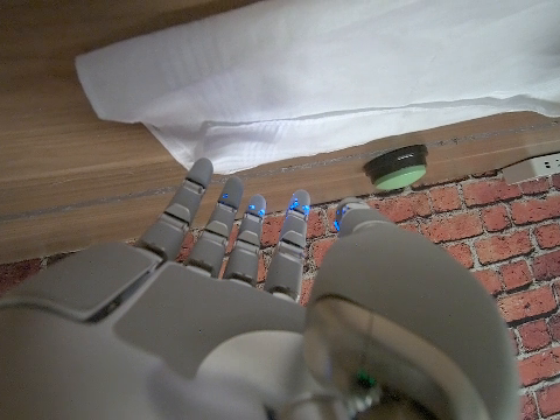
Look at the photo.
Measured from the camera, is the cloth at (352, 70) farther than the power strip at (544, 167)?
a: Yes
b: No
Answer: b
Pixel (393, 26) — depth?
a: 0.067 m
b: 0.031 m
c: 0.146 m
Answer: c
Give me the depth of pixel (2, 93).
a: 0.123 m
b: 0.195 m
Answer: a
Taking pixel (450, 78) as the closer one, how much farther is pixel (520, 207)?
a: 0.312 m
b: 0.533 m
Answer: b
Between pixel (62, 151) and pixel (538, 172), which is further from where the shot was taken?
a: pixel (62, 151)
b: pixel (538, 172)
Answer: b
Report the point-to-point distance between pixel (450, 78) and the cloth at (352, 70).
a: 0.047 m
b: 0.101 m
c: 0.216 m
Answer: b
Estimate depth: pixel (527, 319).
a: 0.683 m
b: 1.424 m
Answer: a
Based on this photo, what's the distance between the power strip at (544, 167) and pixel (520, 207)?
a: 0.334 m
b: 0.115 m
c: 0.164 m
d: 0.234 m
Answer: b
